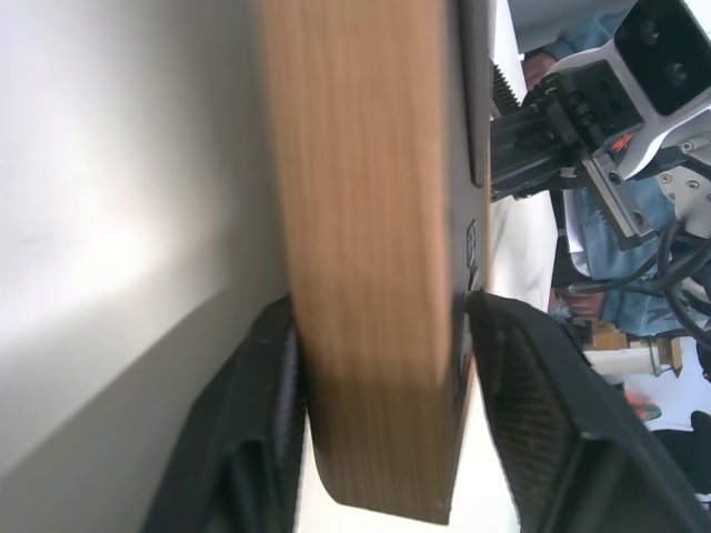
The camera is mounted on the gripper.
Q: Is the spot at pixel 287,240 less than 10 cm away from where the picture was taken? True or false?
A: true
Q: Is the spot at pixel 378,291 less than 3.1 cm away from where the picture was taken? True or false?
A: false
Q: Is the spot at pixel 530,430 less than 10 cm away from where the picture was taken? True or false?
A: true
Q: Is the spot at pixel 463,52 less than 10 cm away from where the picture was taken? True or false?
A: true
